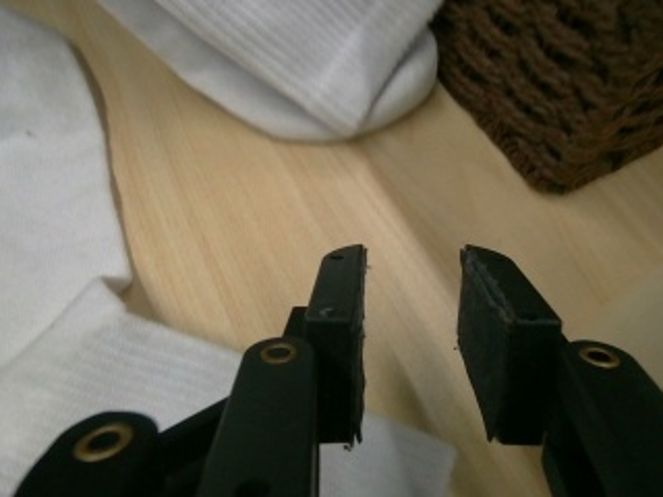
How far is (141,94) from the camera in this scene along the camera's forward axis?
189 mm

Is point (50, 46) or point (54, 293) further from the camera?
point (50, 46)

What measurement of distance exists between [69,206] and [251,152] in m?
0.066

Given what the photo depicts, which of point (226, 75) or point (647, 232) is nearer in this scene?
point (647, 232)

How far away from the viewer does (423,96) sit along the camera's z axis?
0.591 feet

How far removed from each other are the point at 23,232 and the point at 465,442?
0.516 ft

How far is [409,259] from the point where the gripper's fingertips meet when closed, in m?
0.041

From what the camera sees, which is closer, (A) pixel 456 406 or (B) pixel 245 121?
(A) pixel 456 406

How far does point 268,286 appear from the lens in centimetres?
14.8

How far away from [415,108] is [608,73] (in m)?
0.079

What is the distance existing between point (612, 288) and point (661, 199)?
47mm

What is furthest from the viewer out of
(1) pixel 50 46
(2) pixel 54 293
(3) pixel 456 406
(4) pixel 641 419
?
(1) pixel 50 46

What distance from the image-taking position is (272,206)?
0.533 ft

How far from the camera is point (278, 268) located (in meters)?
0.151

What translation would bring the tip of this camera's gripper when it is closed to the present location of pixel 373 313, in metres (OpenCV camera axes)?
(-0.005, 0.014, 0.032)

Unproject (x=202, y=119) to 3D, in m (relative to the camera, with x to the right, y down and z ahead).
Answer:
(-0.051, -0.051, 0.182)

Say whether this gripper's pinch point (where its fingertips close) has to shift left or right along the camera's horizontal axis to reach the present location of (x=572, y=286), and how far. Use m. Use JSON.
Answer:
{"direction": "right", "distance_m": 0.063}

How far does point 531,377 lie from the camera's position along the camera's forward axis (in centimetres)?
6.8

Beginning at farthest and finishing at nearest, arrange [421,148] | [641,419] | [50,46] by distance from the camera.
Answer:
1. [50,46]
2. [421,148]
3. [641,419]

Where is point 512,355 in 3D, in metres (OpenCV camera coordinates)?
(0.028, 0.017, 0.068)

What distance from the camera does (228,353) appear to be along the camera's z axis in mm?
138

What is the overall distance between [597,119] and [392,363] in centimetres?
9.4

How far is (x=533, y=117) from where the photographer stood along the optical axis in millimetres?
149

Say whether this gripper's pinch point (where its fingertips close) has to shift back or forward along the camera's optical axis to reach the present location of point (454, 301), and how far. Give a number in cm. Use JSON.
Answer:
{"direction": "forward", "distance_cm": 3.3}

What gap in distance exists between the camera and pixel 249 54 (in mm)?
158

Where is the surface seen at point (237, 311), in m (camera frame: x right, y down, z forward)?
(-0.029, 0.020, 0.145)

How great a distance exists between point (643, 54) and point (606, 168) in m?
0.061
